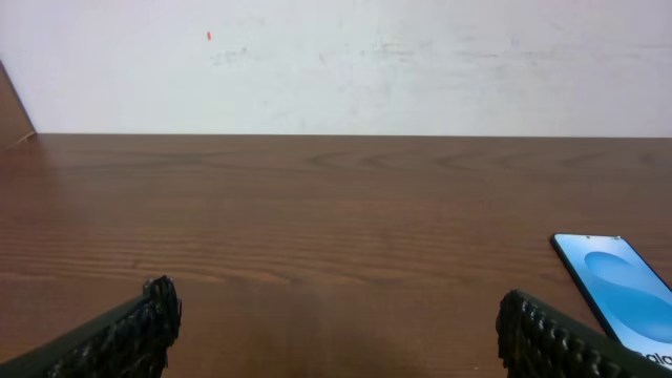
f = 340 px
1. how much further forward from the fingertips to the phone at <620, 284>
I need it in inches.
about 7 in
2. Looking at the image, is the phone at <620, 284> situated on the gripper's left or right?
right
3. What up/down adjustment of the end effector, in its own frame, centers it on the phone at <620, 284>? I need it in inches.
down 6 in
